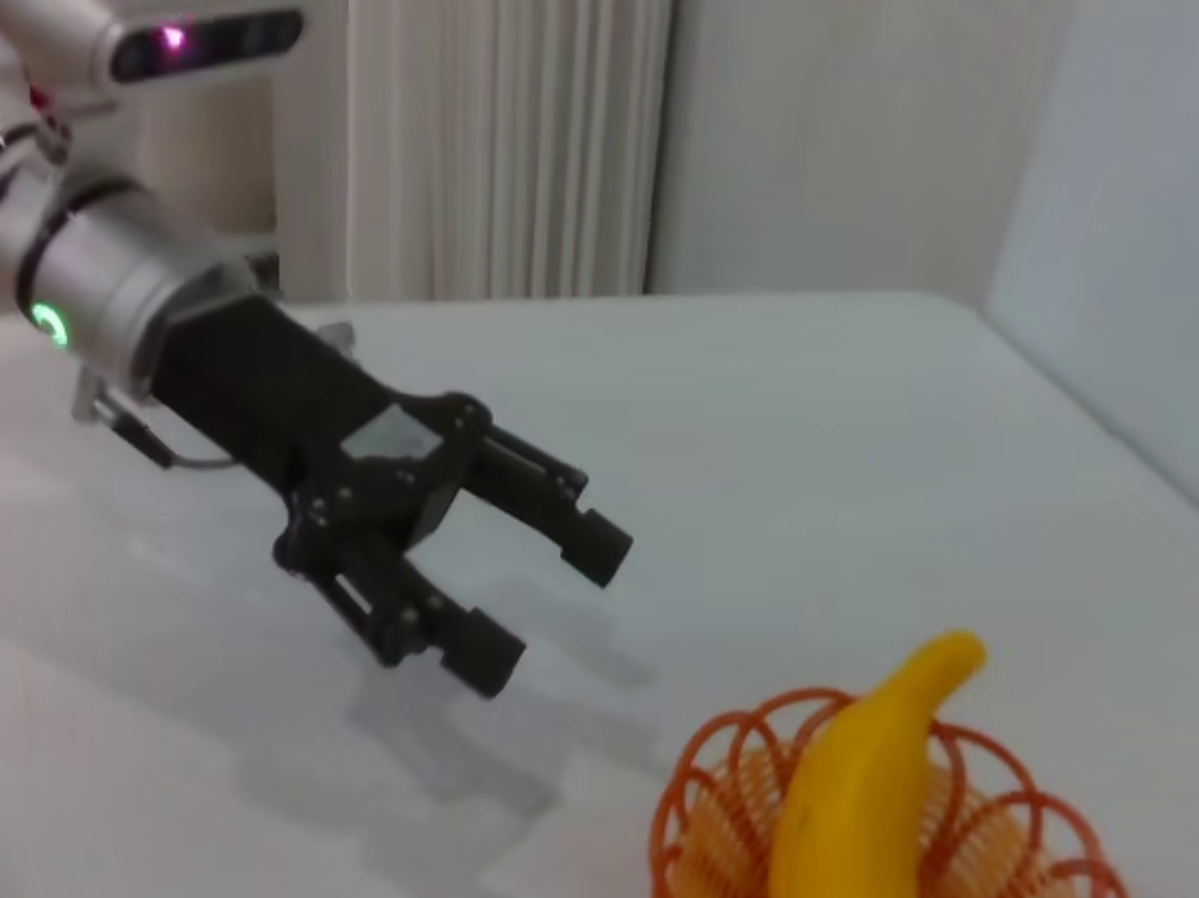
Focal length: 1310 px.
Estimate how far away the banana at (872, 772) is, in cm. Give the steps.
Actual size ~ 3.3 cm
Opposite edges: (805, 755), (927, 787)
Size in pixels = sqrt((927 - 805)**2 + (787 - 755)**2) = 126 px
Depth = focal length * actual size / size in pixels = 1310 * 3.3 / 126 = 34.3 cm
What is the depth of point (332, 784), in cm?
41.0
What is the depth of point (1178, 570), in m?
0.545
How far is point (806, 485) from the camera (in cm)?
58.2
